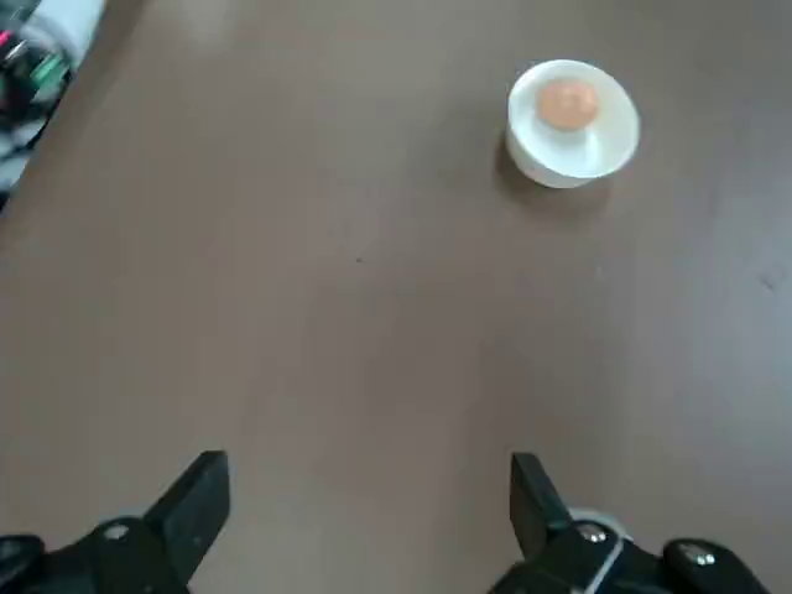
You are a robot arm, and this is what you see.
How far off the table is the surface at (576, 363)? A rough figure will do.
It's 0 cm up.
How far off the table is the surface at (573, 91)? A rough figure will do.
It's 4 cm up.
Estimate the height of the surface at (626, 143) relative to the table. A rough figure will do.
It's 4 cm up.
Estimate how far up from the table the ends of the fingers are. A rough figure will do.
I'd estimate 25 cm.
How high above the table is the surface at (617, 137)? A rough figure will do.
Its height is 3 cm.
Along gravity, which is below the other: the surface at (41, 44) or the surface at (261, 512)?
The surface at (261, 512) is lower.
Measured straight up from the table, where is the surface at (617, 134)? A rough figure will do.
Its height is 3 cm.
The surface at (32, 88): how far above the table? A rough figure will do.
It's 3 cm up.
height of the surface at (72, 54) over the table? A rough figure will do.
It's 2 cm up.
